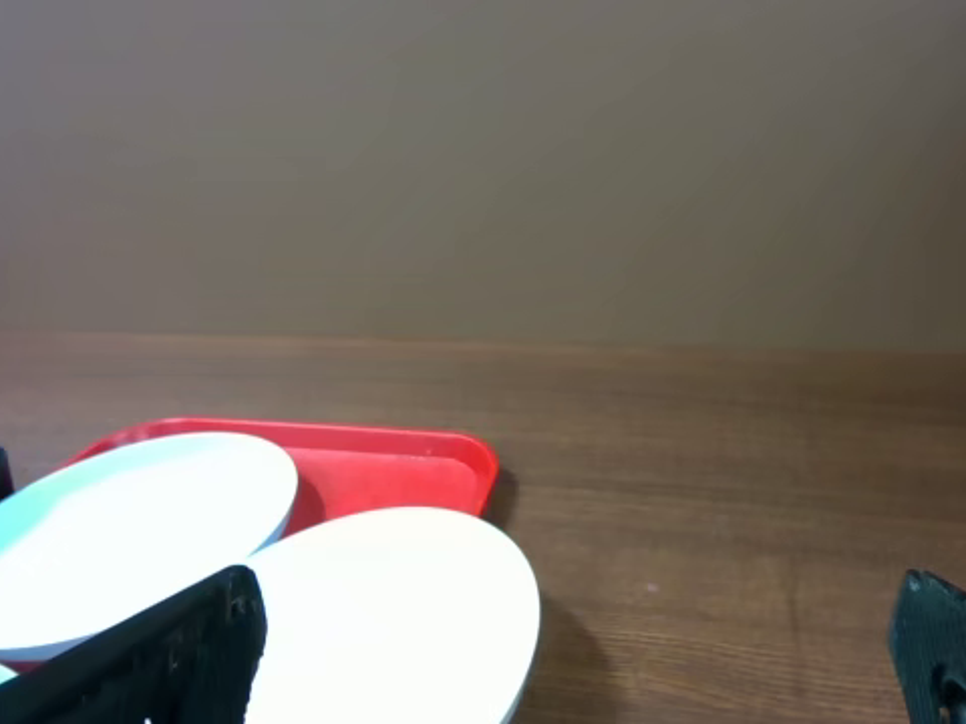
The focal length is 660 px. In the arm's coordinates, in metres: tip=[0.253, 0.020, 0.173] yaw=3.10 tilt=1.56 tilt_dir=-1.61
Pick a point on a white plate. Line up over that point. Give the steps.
White plate: pixel (155, 511)
Where the gripper would land: below the picture
Gap right in the picture ≈ -0.272 m
Gap up in the picture ≈ 0.255 m
Picture right, in the arm's axes = (cos(yaw), sin(yaw)) = (cos(3.10), sin(3.10)) = (-0.999, 0.042)
Picture up, in the arm's axes = (-sin(yaw), cos(yaw)) = (-0.042, -0.999)
Move = gap right * picture right + gap up * picture up = -0.272 * (-0.999, 0.042) + 0.255 * (-0.042, -0.999) = (0.261, -0.266) m
Target = tip + move = (0.253, 0.020) + (0.261, -0.266) = (0.514, -0.246) m
Length of the move = sqrt(0.261^2 + (-0.266)^2) = 0.373 m
Lined up to begin with (within 0.02 m)? 0.373 >= 0.02, so no
